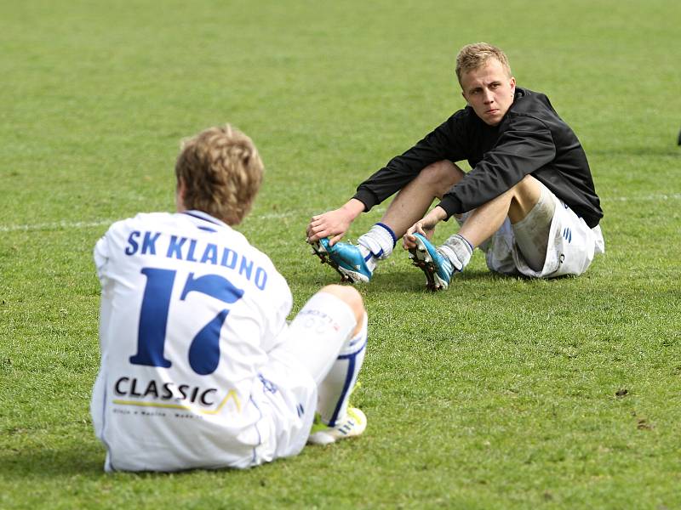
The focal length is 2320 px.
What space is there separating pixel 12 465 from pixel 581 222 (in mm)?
6236

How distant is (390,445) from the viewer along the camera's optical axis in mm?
8352

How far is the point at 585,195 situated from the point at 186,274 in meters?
6.85

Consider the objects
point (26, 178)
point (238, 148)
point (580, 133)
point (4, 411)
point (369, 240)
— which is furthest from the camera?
point (580, 133)

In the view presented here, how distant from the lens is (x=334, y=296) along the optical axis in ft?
26.3

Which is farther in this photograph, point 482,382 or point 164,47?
point 164,47

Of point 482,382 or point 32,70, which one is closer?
point 482,382

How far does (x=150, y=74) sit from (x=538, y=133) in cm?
2244

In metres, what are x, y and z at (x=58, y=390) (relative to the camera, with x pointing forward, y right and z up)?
(9.98, -1.21, -0.58)

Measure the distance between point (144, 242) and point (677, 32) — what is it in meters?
39.2

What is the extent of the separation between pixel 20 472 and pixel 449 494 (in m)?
1.57

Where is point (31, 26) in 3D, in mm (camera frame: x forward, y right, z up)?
(47812, -6362, 4712)

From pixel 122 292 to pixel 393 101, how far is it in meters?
22.7

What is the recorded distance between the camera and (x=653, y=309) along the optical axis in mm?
12180

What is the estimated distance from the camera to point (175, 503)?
7.21 meters

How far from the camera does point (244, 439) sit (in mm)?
7535

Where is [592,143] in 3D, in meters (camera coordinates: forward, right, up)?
(24.11, 2.62, 1.16)

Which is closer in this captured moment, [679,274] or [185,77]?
[679,274]

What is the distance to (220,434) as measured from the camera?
7457mm

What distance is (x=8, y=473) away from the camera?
796 cm

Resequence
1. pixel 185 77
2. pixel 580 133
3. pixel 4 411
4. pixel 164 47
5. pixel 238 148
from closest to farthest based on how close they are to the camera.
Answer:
pixel 238 148
pixel 4 411
pixel 580 133
pixel 185 77
pixel 164 47

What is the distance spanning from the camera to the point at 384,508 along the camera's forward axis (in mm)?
7168

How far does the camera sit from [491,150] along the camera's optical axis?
13.2m
